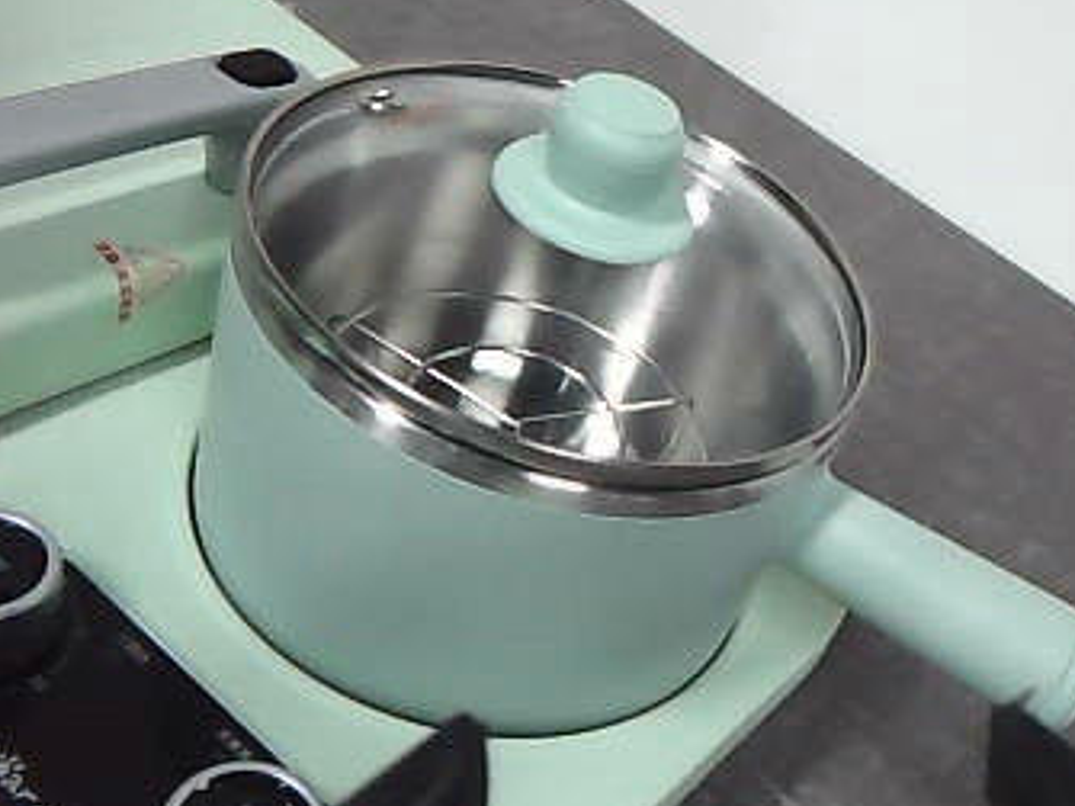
1. Please check if the mint-green knob at <592, 184>'s width goes beyond 2 cm. (Y/N)
Y
2. real length of the lid at <540, 274>?
15.2 cm
3. Kindly provide the distance between the mint-green knob at <592, 184> and the lid at <540, 274>.
7.1 cm
4. The mint-green knob at <592, 184> — depth?
32.7 cm
